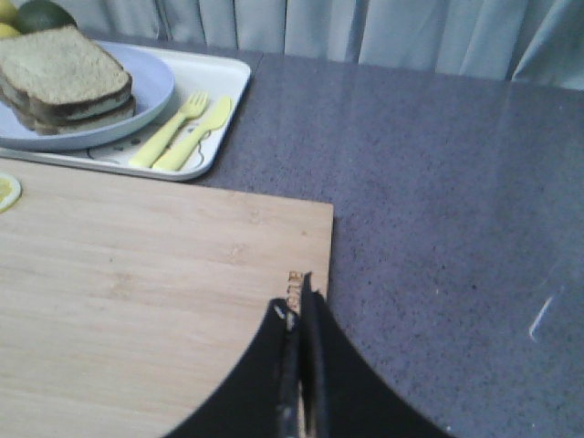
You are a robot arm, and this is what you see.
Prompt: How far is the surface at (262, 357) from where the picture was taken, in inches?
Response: 3.3 inches

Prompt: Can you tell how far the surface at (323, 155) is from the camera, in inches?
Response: 19.2 inches

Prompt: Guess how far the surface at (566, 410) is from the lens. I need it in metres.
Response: 0.284 metres

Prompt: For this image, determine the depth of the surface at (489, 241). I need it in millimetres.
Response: 402 millimetres

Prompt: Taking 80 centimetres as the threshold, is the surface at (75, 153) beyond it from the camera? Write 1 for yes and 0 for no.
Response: 0

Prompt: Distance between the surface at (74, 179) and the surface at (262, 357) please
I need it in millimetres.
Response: 364 millimetres

